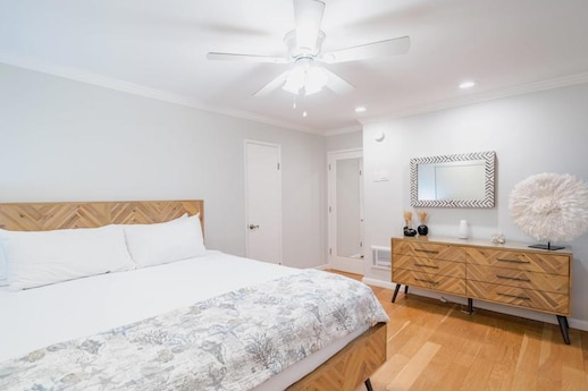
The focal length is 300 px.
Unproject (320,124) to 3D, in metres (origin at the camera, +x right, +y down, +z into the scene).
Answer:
(0.39, -1.12, 4.80)

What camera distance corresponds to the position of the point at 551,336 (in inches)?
115

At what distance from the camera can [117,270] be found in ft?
7.44

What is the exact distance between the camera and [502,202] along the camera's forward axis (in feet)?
11.3

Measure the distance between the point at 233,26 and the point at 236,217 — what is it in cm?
238

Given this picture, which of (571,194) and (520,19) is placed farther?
(571,194)

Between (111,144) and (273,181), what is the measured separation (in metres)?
2.18

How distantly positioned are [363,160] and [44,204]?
3.81 metres

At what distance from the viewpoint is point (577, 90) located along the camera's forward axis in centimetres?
313

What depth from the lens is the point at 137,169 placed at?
2.95 m

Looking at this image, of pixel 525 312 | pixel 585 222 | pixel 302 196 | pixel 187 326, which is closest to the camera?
pixel 187 326

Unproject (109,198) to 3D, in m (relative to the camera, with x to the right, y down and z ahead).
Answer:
(-1.77, 0.04, 2.74)

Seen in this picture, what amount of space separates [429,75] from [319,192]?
268 cm

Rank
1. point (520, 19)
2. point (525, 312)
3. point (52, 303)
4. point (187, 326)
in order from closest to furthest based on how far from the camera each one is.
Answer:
1. point (187, 326)
2. point (52, 303)
3. point (520, 19)
4. point (525, 312)

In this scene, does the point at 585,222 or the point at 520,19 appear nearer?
the point at 520,19

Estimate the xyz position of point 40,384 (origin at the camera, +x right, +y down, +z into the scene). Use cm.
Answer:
(-81, 60, 87)

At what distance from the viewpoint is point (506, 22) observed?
209cm

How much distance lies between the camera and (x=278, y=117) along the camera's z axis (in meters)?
4.28

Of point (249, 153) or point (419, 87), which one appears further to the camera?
point (249, 153)

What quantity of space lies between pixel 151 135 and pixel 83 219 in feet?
3.50

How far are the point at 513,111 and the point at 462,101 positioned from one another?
503mm

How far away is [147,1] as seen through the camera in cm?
170

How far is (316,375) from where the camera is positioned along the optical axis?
1.51 metres
